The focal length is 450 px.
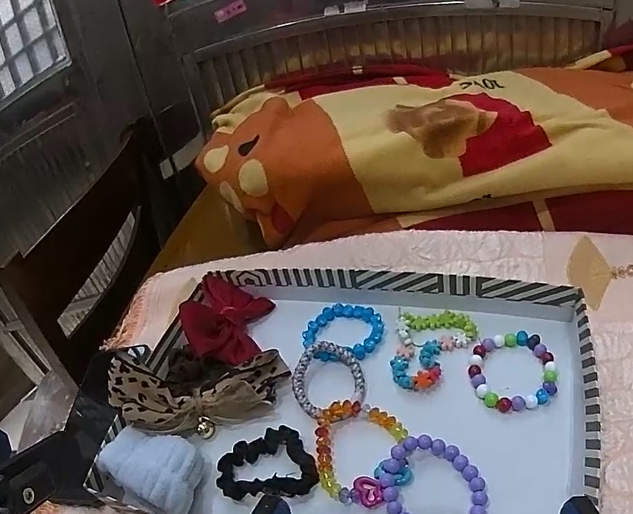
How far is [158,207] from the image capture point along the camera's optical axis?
0.785 m

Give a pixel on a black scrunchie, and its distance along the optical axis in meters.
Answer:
(267, 472), 0.272 meters

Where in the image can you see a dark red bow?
(220, 325)

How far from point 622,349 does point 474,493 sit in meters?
0.167

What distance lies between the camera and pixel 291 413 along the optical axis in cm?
30.7

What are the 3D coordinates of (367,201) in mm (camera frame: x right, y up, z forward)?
(45, 52, 413)

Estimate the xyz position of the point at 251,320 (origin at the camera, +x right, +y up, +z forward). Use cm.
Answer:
(-5.7, -5.4, 39.3)

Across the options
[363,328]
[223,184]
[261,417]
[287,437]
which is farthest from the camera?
[223,184]

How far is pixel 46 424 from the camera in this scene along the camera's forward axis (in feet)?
2.473

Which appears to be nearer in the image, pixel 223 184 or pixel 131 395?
pixel 131 395

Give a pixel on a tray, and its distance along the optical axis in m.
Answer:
(591, 395), 0.225 m

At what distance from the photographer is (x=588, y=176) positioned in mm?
341

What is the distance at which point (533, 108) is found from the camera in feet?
1.312

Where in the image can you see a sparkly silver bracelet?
(330, 380)

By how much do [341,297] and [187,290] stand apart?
0.532ft

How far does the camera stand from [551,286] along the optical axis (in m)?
0.299

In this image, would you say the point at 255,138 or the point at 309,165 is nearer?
the point at 309,165

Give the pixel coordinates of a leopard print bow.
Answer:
(179, 398)

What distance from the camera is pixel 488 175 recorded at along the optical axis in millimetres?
381

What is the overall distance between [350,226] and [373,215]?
0.025 metres

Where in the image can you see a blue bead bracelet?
(341, 332)

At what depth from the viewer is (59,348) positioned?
46.8 centimetres

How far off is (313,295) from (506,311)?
162mm
